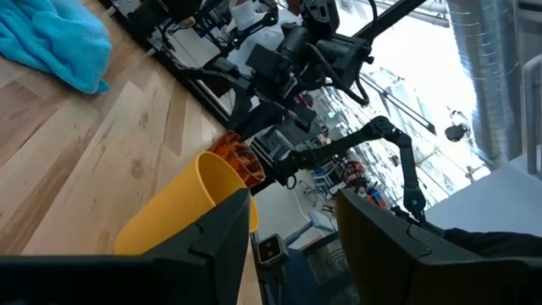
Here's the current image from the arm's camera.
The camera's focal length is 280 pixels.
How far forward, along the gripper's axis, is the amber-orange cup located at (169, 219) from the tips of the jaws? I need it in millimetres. Roughly 99 millimetres ahead of the tips.
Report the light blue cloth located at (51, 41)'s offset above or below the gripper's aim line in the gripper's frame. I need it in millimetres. The gripper's vertical error to the light blue cloth located at (51, 41), expressed in its own frame, is 71 millimetres up.
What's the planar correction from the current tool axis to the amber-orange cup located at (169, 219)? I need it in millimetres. It's 97 millimetres left and 74 millimetres down in the gripper's frame.
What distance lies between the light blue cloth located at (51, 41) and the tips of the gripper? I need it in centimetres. Roughly 36.7 centimetres.
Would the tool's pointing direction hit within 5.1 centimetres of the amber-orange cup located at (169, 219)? Nope
